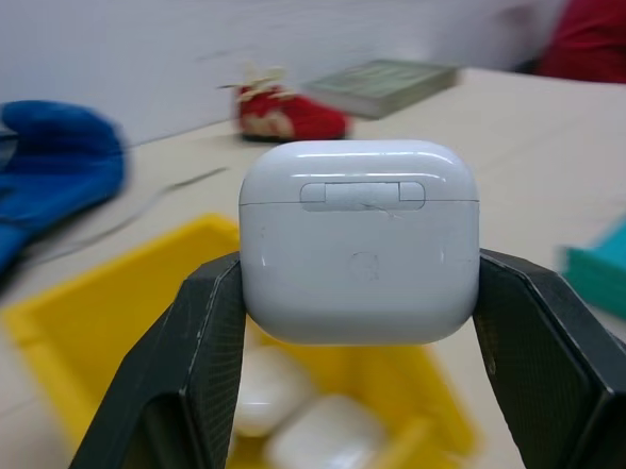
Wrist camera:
Query: What is the depth value of the spot at 353,73? No need to be exact.
Result: The depth is 0.86 m.
Query: Say the depth of the spot at 353,441. No need to be exact.
Result: Estimated at 0.19 m.
Query: Which is closer to where the photo was taken from, the spot at 438,181 or the spot at 320,426?
Result: It's the spot at 438,181.
Query: From the camera's point of view, is the spot at 549,298 or the spot at 261,177 farther away?
Result: the spot at 261,177
Query: Compute the depth of the spot at 220,281 in camera coordinates. No need to be exact.
Result: Depth: 0.08 m.
Query: Report the point-to-point distance between the spot at 353,73 and the spot at 438,181. No need to be exact.
Result: Roughly 0.83 m.
